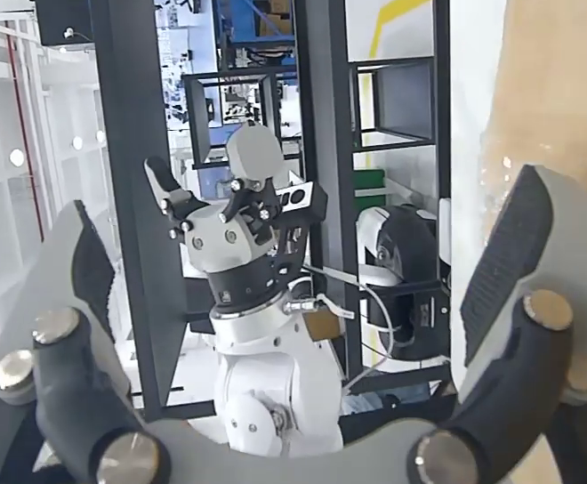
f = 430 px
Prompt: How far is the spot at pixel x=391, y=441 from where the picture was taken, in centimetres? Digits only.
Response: 6.7

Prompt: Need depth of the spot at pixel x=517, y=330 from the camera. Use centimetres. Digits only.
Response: 7.6

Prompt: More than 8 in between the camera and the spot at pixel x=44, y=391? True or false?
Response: False.

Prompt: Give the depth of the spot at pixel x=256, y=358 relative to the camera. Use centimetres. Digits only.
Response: 37.1

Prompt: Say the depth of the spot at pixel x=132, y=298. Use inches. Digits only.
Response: 26.2

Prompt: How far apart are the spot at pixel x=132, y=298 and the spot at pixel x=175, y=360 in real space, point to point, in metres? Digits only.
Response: 0.177

